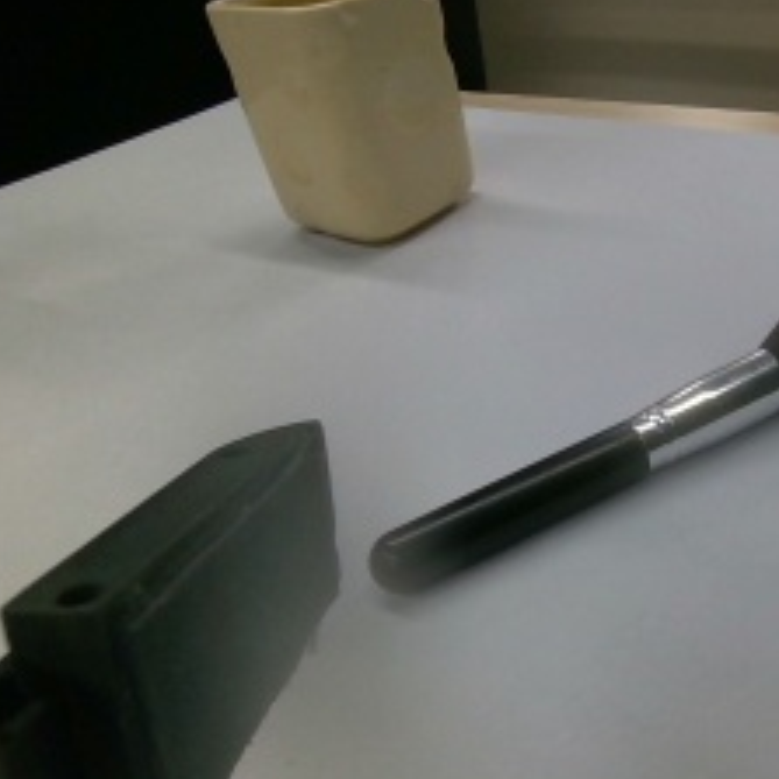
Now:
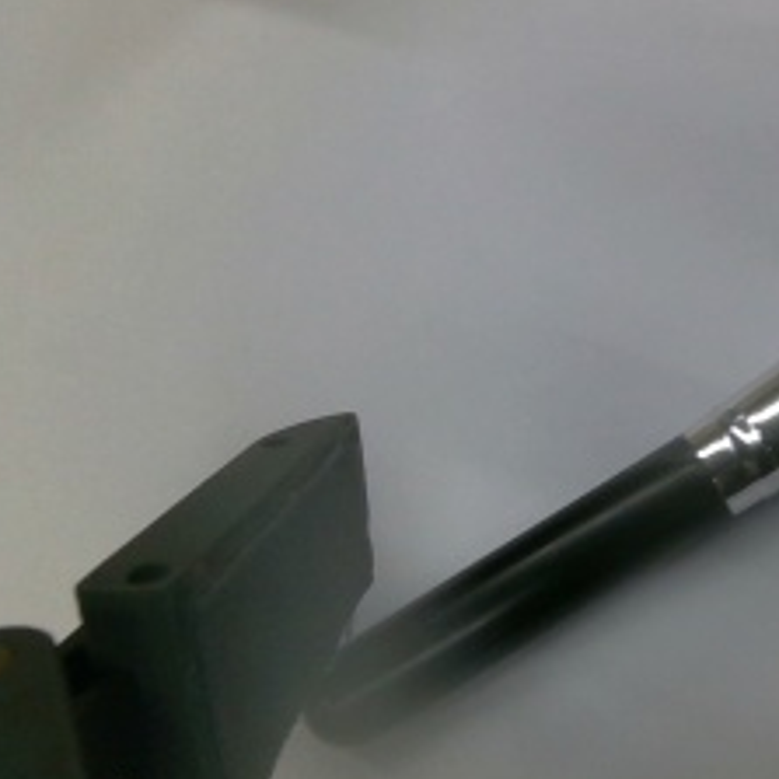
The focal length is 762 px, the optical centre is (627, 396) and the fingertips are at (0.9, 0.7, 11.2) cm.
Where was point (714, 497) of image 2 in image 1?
[643, 454]
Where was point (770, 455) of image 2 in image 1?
[675, 432]
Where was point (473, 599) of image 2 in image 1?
[481, 506]
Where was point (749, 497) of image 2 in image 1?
[660, 458]
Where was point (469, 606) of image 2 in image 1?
[478, 510]
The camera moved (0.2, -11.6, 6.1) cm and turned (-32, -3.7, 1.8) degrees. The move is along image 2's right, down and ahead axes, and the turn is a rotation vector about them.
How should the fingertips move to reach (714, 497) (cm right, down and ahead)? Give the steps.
In image 1: (643, 454)
Lens distortion: small
Corrected for the turn = (643, 454) rotated by (32, 3.7, -1.8) degrees = (694, -5)
Shift in y = -5 − 497 = -502 px
Pixels from centre = -5 − 396 = -401 px
Depth = (focal length × move down − pixels from centre × move ahead) / shift = (762 × (-11.6) − (-401) × 6.1) / (-502) = (-8839.2 − (-2446.1)) / (-502) = -6393.1 / (-502) = 12.7 cm
Right of the camera = (x − centre x) × depth / focal length = (714 − 627) × 12.7 / 762 = 1.4 cm
Down from the camera = (y − centre y) × depth / focal length = (497 − 396) × 12.7 / 762 = 1.7 cm
Offset = (right, down, depth) − fingertips = (1.4, 1.7, 12.7) − (0.9, 0.7, 11.2) = (0.5, 1.0, 1.5) cm
Would closing now pinch that exact spot? maybe
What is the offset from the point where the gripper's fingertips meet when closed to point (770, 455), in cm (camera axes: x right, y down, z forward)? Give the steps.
In image 1: (675, 432)
Lens distortion: small
Corrected for the turn = (675, 432) rotated by (32, 3.7, -1.8) degrees = (731, -36)
Shift in y = -36 − 455 = -491 px
Pixels from centre = -36 − 396 = -432 px
Depth = (focal length × move down − pixels from centre × move ahead) / shift = (762 × (-11.6) − (-432) × 6.1) / (-491) = (-8839.2 − (-2635.2)) / (-491) = -6204 / (-491) = 12.6 cm
Right of the camera = (x − centre x) × depth / focal length = (770 − 627) × 12.6 / 762 = 2.4 cm
Down from the camera = (y − centre y) × depth / focal length = (455 − 396) × 12.6 / 762 = 1.0 cm
Offset = (right, down, depth) − fingertips = (2.4, 1.0, 12.6) − (0.9, 0.7, 11.2) = (1.5, 0.3, 1.4) cm
Would closing now pinch that exact spot? maybe
